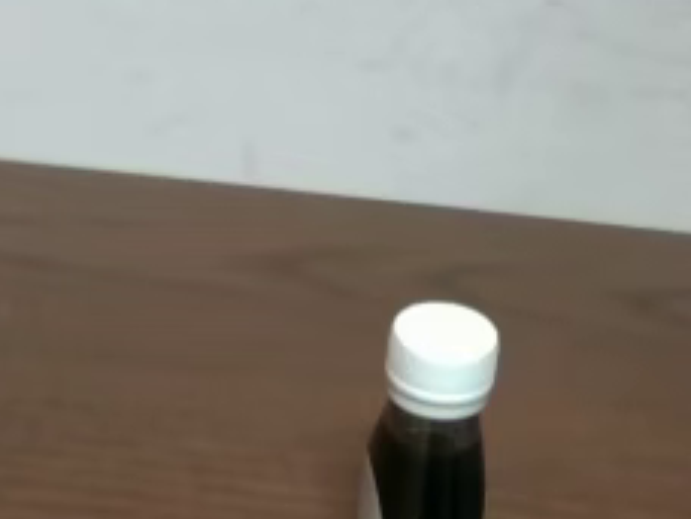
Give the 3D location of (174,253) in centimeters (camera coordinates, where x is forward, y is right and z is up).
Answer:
(54.5, -8.9, 0.2)

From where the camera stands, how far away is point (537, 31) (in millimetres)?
576

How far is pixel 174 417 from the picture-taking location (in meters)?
0.415

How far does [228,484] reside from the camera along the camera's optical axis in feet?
1.240

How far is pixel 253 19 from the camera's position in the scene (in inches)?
23.13

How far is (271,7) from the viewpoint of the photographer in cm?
58.4

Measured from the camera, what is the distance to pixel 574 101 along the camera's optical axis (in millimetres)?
592

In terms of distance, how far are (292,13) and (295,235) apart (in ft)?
0.411

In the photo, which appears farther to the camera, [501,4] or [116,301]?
[501,4]

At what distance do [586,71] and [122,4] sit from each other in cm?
26.7

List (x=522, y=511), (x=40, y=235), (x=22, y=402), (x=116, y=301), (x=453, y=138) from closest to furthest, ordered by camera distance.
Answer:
(x=522, y=511)
(x=22, y=402)
(x=116, y=301)
(x=40, y=235)
(x=453, y=138)

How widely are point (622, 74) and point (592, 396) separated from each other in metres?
0.225

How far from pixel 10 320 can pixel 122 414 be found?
0.093 meters

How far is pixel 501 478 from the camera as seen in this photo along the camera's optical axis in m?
0.389

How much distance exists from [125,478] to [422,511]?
0.147m

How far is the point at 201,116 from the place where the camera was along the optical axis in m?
0.615

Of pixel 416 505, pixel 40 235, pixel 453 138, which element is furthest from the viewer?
pixel 453 138

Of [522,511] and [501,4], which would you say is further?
[501,4]

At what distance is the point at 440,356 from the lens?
0.257 m

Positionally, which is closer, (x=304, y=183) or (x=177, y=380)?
(x=177, y=380)

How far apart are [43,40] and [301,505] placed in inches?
13.87

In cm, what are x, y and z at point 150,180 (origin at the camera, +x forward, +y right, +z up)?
(62.8, -11.6, 4.6)

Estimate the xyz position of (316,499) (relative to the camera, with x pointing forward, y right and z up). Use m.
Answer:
(0.371, -0.010, -0.091)
